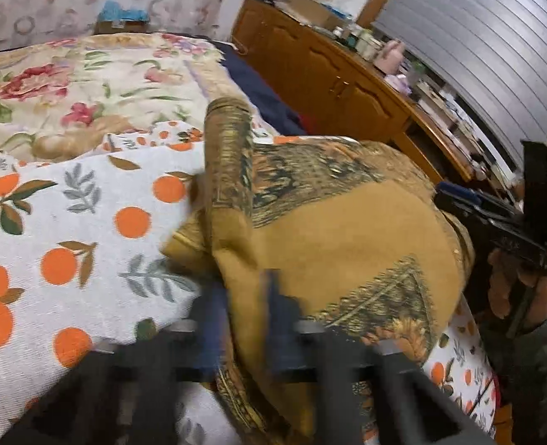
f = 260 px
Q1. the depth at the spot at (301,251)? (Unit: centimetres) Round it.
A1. 13 centimetres

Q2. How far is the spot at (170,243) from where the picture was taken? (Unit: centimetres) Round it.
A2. 12 centimetres

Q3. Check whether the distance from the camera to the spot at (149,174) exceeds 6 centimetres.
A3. Yes

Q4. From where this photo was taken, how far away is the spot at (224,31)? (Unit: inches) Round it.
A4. 63 inches

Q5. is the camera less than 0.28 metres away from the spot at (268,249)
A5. Yes

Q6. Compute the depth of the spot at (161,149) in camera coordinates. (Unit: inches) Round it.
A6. 6 inches

